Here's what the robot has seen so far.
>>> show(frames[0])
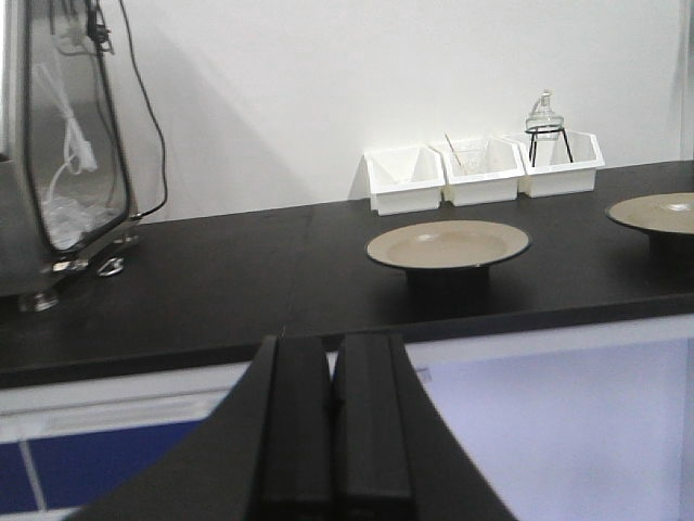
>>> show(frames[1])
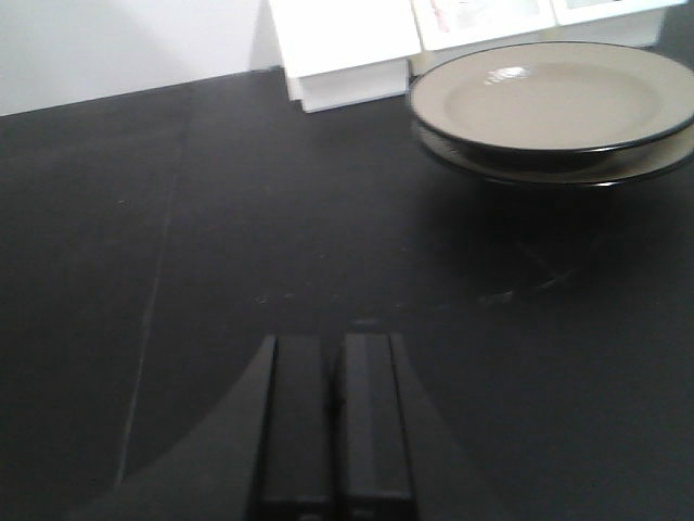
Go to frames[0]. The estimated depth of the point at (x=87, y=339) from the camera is 709mm.
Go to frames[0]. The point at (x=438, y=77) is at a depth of 1276mm.
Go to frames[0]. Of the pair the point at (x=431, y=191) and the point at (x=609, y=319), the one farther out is the point at (x=431, y=191).
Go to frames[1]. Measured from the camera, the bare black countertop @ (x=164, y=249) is 461mm away.
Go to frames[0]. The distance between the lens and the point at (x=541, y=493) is 1126mm.
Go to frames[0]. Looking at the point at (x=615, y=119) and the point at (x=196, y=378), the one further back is the point at (x=615, y=119).
